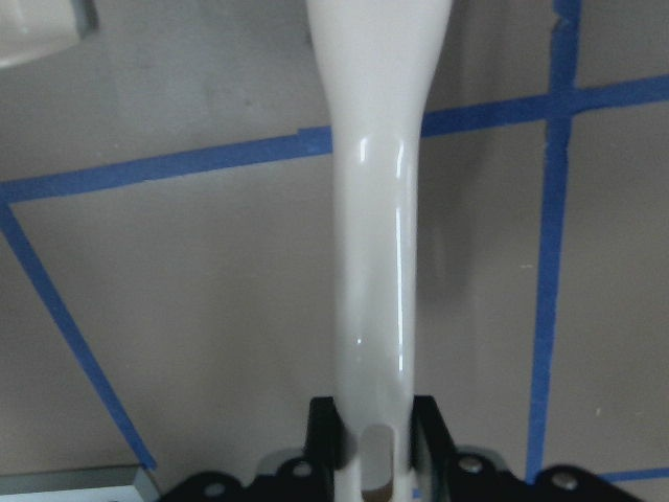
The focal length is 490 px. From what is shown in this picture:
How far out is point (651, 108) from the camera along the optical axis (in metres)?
0.18

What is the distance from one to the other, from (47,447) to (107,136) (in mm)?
213

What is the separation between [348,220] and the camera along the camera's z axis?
13.4cm

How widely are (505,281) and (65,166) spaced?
20.0cm

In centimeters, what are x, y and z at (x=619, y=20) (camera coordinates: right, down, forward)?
(10.0, -8.2, 17.0)

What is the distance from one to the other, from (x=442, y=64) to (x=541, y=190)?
0.07 metres

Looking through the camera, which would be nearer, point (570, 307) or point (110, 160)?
point (110, 160)

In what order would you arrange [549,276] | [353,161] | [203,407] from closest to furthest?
1. [353,161]
2. [549,276]
3. [203,407]

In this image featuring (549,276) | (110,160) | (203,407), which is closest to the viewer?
(110,160)

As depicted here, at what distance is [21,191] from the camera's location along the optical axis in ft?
0.68

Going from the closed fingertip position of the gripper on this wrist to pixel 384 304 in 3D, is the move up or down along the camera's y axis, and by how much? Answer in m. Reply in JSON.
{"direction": "up", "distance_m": 0.043}

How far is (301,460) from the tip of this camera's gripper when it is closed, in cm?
5.0

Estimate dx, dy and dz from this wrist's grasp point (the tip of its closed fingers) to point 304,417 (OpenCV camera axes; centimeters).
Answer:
(-3.0, 3.7, 11.9)

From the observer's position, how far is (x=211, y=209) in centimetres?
21.0

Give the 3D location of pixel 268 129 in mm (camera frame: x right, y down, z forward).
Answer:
(-27, -49, 191)

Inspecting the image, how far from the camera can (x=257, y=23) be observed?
0.17 meters

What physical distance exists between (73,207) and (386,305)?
15.2 centimetres

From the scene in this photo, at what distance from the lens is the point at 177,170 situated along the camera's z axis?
0.658 feet

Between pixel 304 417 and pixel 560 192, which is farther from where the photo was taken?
pixel 304 417

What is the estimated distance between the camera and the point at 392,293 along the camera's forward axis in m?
0.14

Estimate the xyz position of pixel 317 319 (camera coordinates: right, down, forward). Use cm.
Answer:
(-0.9, 3.3, 24.2)

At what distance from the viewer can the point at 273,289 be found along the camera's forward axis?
232mm

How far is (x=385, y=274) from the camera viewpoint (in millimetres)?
134

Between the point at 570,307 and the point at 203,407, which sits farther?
the point at 203,407

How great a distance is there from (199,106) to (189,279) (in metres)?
0.08

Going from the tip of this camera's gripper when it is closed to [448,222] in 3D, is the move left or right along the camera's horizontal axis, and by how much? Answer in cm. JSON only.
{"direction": "right", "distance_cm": 3.7}

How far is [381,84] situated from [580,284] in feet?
0.52
